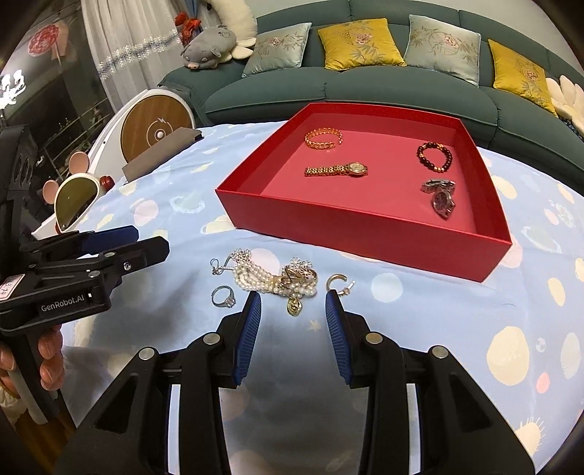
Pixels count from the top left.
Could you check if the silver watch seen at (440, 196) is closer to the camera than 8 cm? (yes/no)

No

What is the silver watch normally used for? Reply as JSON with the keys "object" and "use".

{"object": "silver watch", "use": "telling the time while worn on the wrist"}

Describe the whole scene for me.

A table with a pale blue, spotted covering holds a shallow red box with bracelets and watches inside, and more jewelry lies on the cloth in front of it. Behind the table is a dark green sofa with yellow and pale cushions and some soft toys. Black gripper fingers reach in from the bottom, and a hand holds a black device at the left.

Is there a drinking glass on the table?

No, there is no drinking glass on the table.

